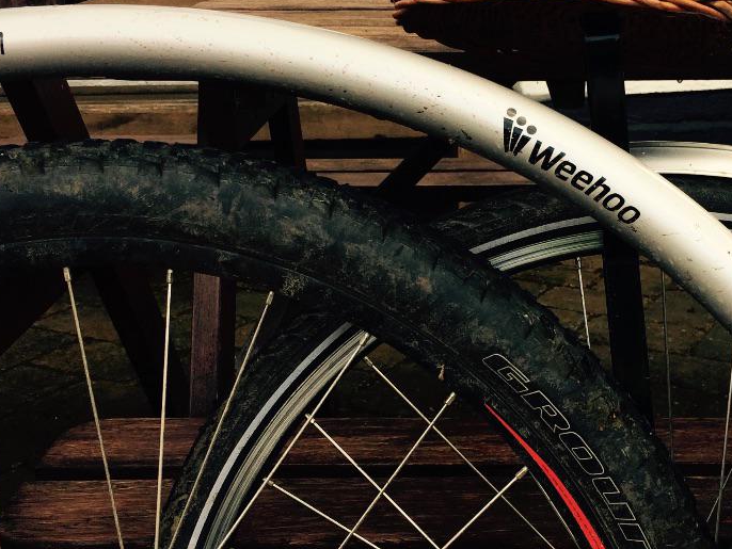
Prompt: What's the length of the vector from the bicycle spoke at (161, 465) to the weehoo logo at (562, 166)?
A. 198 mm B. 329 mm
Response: B. 329 mm

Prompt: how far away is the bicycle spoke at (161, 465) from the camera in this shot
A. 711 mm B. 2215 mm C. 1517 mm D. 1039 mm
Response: D. 1039 mm

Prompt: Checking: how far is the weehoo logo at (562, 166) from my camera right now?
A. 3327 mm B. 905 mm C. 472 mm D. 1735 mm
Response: B. 905 mm

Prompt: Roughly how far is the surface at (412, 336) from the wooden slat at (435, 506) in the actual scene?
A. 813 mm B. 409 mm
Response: B. 409 mm

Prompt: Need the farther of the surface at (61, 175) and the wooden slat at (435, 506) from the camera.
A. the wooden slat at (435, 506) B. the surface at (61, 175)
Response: A. the wooden slat at (435, 506)

